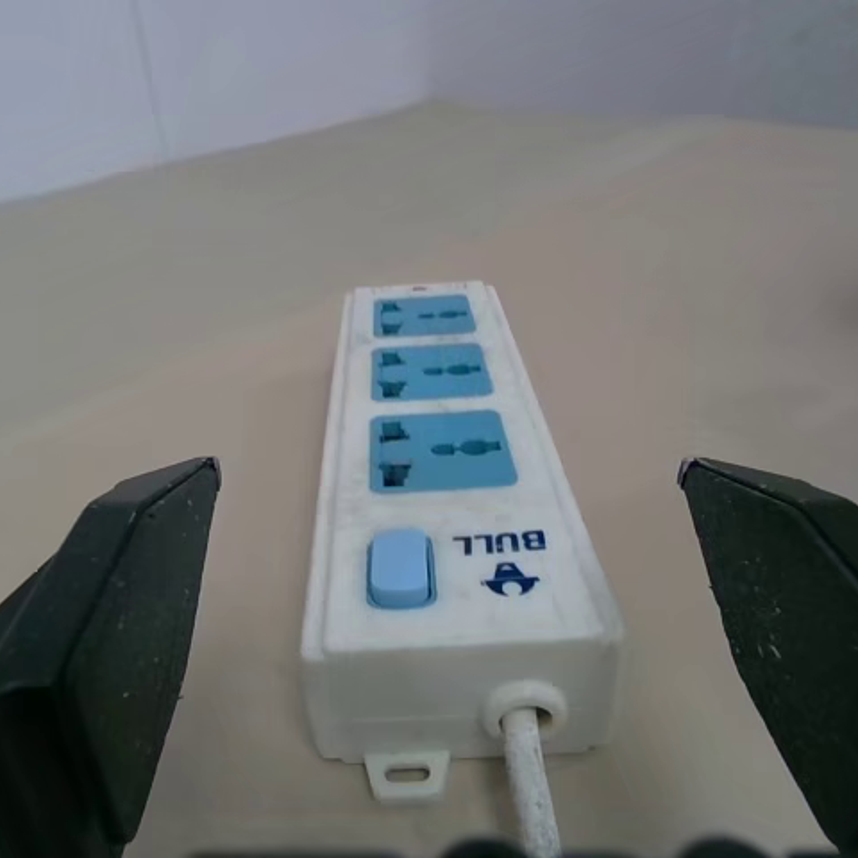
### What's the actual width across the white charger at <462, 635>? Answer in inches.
That'd be about 2 in.

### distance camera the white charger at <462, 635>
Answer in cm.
Roughly 12 cm.

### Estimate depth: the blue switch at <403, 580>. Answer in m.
Somewhere near 0.13 m.

